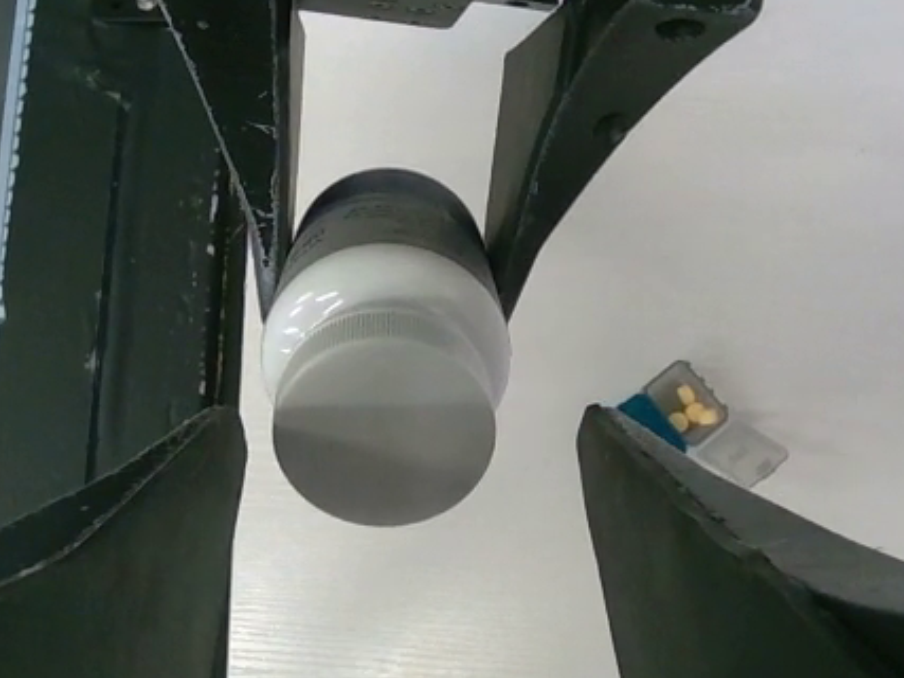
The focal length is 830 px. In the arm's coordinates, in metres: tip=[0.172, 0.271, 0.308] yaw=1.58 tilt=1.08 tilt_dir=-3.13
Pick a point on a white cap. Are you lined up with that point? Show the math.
White cap: at (386, 416)
Spot straight below the gripper: (409, 424)
Offset right in the image ≈ -0.004 m
Offset up in the image ≈ 0.001 m
Image right, in the arm's axes = (cos(yaw), sin(yaw)) = (cos(1.58), sin(1.58)) = (-0.009, 1.000)
Image up, in the arm's axes = (-sin(yaw), cos(yaw)) = (-1.000, -0.009)
Move = offset right · image right + offset up · image up = -0.004 · (-0.009, 1.000) + 0.001 · (-1.000, -0.009) = (-0.001, -0.004) m
Target = tip + move = (0.172, 0.271) + (-0.001, -0.004) = (0.171, 0.267) m
Length of the move = √((-0.001)² + (-0.004)²) = 0.004 m
Lined up (within 0.02 m)? 0.004 < 0.02, so yes
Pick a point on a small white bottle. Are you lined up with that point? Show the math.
Small white bottle: at (386, 348)
Spot straight below the gripper: (409, 424)
Offset right in the image ≈ -0.004 m
Offset up in the image ≈ 0.011 m
Image right, in the arm's axes = (cos(yaw), sin(yaw)) = (cos(1.58), sin(1.58)) = (-0.009, 1.000)
Image up, in the arm's axes = (-sin(yaw), cos(yaw)) = (-1.000, -0.009)
Move = offset right · image right + offset up · image up = -0.004 · (-0.009, 1.000) + 0.011 · (-1.000, -0.009) = (-0.011, -0.004) m
Target = tip + move = (0.172, 0.271) + (-0.011, -0.004) = (0.161, 0.267) m
Length of the move = √((-0.011)² + (-0.004)²) = 0.012 m
Lined up (within 0.02 m)? 0.012 < 0.02, so yes
